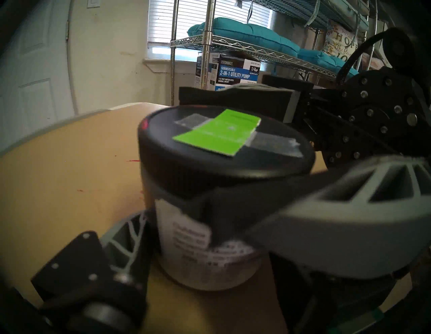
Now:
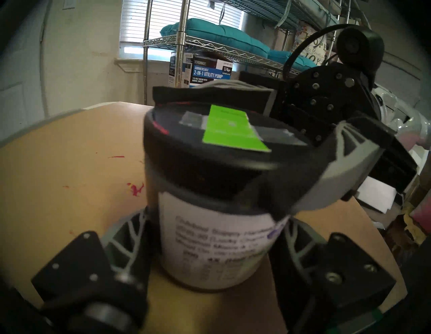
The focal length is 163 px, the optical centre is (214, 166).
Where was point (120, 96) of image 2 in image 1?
[148, 97]
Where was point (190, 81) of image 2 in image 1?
[216, 82]
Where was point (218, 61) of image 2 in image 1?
[245, 61]
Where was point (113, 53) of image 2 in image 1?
[141, 53]
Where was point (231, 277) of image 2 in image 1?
moved
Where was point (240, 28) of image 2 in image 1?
[269, 26]
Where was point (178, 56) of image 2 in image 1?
[204, 56]
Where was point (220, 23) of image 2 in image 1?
[248, 22]
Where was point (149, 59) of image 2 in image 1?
[176, 59]
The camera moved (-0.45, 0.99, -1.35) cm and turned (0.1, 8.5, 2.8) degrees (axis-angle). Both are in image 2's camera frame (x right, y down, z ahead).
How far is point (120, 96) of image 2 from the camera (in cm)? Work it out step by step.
Same point in image 1: (148, 97)
Lens distortion: too large to triangulate
Depth ~ 86.8 cm
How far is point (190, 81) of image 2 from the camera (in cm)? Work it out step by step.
Same point in image 1: (216, 82)
Lens distortion: small
With the camera's turn undone = (216, 82) rotated by (-0.1, -8.5, -2.8) degrees = (188, 82)
Shift in x = 188 - 190 = -2 px, too small to triangulate
Depth ~ 61.9 cm
